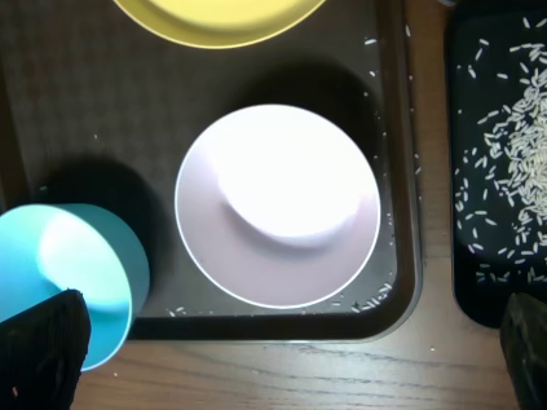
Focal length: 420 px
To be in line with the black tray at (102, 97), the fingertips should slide 134 mm left.
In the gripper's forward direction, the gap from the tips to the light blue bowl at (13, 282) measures 174 mm.
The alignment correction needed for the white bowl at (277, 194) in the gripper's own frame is 9 mm left and 57 mm down.
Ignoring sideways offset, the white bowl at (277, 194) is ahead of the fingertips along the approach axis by 178 mm.
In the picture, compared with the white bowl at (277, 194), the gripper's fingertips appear lower.
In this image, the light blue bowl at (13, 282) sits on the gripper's left.
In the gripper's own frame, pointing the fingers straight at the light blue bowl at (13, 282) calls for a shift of 206 mm left and 129 mm down.
